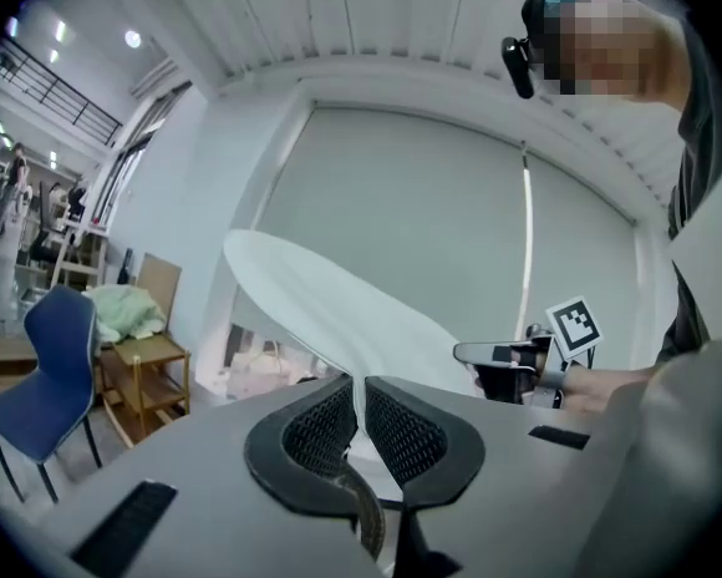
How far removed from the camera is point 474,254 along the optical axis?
941mm

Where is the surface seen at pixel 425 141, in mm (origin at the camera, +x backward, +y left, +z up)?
(-1014, -433, 970)

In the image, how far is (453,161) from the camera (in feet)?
3.243

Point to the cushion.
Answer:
(326, 302)

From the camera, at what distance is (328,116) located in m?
1.092

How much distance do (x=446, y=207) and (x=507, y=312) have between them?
26.81 inches

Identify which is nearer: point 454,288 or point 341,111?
point 454,288

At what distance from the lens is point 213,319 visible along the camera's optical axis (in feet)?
2.934

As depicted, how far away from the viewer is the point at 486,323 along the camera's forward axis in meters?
0.909

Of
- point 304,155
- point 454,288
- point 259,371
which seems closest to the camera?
point 259,371

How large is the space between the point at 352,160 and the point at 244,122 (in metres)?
0.886

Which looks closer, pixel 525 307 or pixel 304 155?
pixel 525 307

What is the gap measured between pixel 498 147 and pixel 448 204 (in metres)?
0.705

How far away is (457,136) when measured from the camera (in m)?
0.999

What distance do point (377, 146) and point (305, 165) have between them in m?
0.489

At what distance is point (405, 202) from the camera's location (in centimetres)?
99.3

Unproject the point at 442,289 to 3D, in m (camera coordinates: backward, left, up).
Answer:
(-0.943, -0.426, -0.005)

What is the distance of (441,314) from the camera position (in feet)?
3.064
